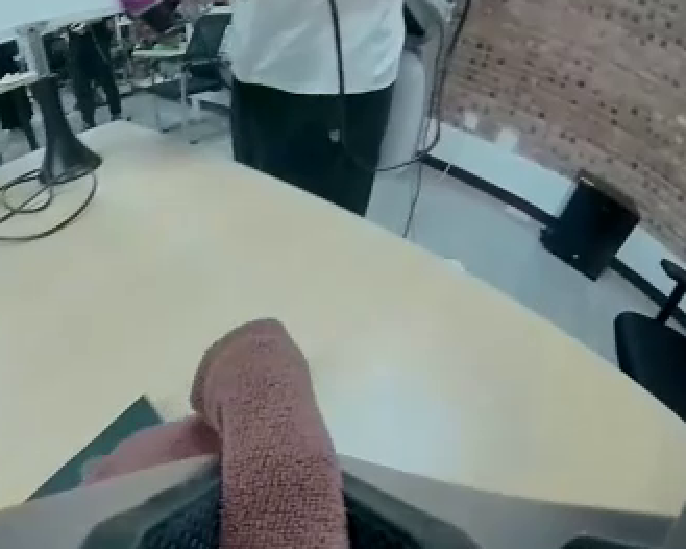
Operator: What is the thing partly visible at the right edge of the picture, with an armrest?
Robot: A black office chair
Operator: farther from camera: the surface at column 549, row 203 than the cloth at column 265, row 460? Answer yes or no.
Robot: Yes.
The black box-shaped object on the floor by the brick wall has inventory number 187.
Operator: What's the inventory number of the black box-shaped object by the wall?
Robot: 187
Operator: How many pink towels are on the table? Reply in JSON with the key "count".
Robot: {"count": 1}
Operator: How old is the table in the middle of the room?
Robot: I can't tell the table's age from the photo.
